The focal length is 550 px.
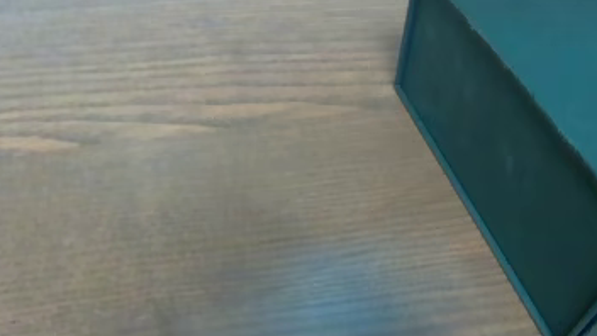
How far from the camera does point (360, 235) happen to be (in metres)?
0.267

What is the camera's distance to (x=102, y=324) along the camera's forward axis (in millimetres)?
233

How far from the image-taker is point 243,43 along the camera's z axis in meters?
0.372

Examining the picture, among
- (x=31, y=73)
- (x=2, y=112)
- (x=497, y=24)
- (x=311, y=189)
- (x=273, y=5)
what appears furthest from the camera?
(x=273, y=5)

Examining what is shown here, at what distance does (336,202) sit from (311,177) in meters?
0.021

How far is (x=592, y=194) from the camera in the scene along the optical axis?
185 millimetres

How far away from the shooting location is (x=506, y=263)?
251mm

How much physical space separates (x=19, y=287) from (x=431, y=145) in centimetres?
21.7

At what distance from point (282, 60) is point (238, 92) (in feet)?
0.137

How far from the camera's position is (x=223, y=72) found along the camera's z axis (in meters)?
0.352

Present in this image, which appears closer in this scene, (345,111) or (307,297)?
(307,297)

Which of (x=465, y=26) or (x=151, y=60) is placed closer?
(x=465, y=26)

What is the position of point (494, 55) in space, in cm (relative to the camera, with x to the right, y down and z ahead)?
(8.2, -4.7, 22.8)

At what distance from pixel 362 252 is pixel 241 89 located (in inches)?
5.34

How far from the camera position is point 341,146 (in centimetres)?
30.7

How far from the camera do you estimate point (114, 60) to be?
1.174ft

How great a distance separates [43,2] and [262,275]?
0.280 m

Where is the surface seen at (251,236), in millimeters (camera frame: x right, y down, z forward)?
(-22, 33, 265)

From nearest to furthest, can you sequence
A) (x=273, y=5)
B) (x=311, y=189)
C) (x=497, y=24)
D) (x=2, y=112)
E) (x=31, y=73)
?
1. (x=497, y=24)
2. (x=311, y=189)
3. (x=2, y=112)
4. (x=31, y=73)
5. (x=273, y=5)

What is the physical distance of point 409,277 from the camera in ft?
0.821

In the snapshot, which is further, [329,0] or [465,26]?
[329,0]

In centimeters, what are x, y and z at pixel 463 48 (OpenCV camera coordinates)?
(7.5, -5.4, 24.9)
